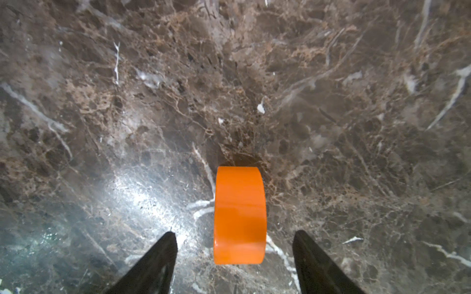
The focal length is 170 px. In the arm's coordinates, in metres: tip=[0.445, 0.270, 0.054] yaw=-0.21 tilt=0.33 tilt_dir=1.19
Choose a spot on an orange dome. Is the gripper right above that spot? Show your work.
Orange dome: at (239, 216)
Where the gripper would land: (235, 240)
Error right in the image ≈ 0.003 m
Error up in the image ≈ 0.012 m
Image right, in the arm's axes = (cos(yaw), sin(yaw)) = (cos(-0.21), sin(-0.21)) = (0.978, -0.208)
Image up, in the arm's axes = (-sin(yaw), cos(yaw)) = (0.208, 0.978)
Move = error right × image right + error up × image up = 0.003 × (0.978, -0.208) + 0.012 × (0.208, 0.978) = (0.005, 0.011) m
Target = tip + move = (0.445, 0.270) + (0.005, 0.011) = (0.450, 0.281) m
Distance to move = √(0.005² + 0.011²) = 0.012 m
Lined up (within 0.02 m)? 0.012 < 0.02, so yes
